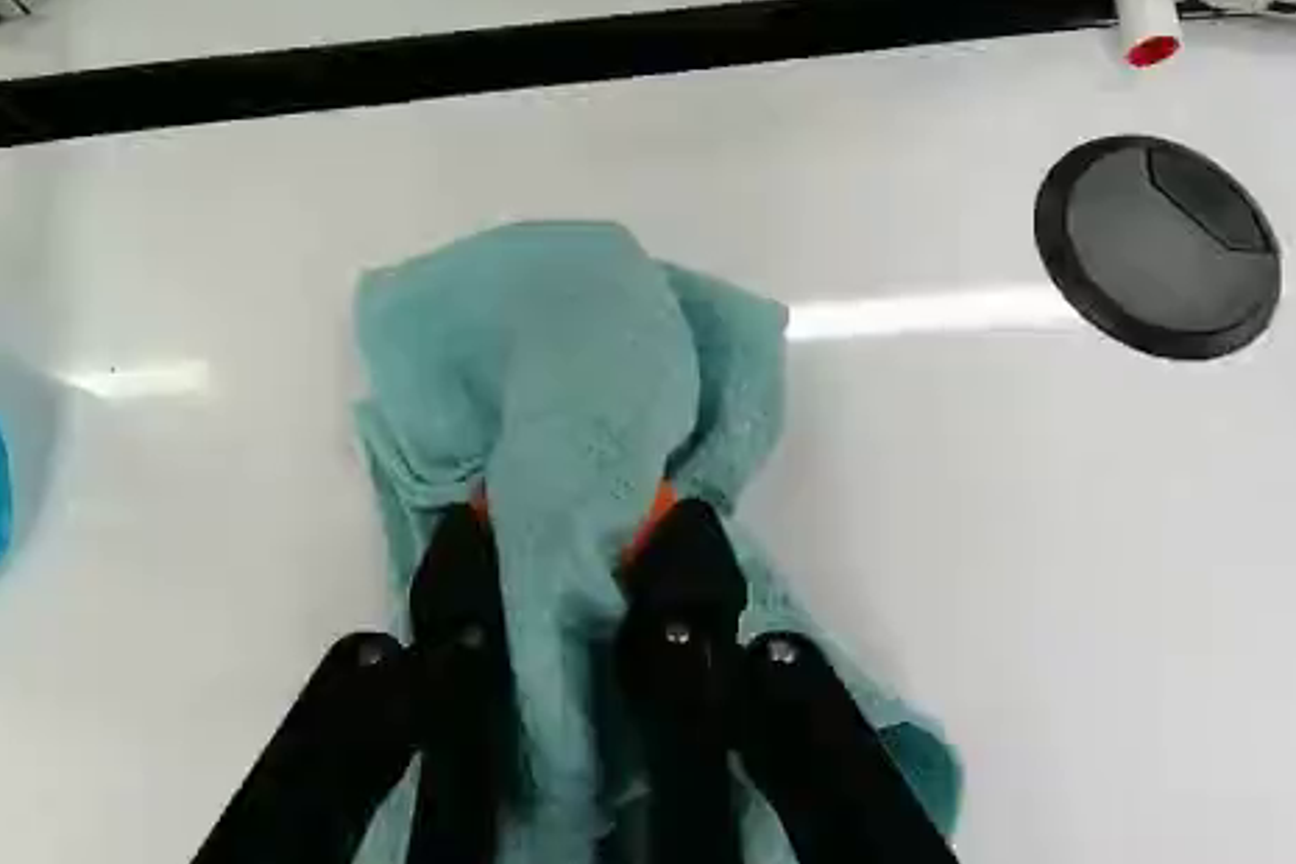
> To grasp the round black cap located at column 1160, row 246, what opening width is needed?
The span of the round black cap located at column 1160, row 246 from edge to edge is 0.090 m.
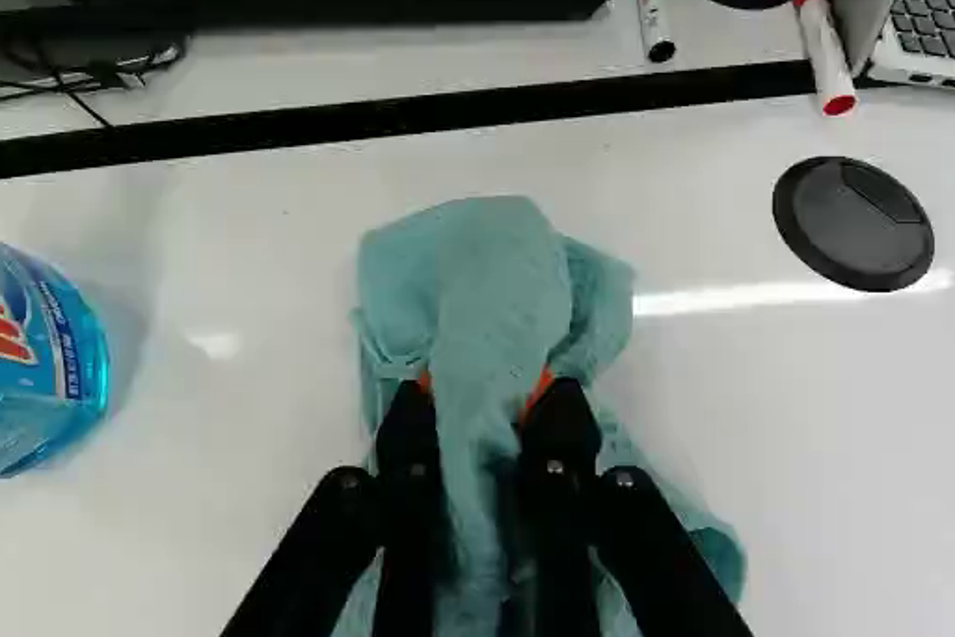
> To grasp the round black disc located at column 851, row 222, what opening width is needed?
The span of the round black disc located at column 851, row 222 from edge to edge is 0.091 m.
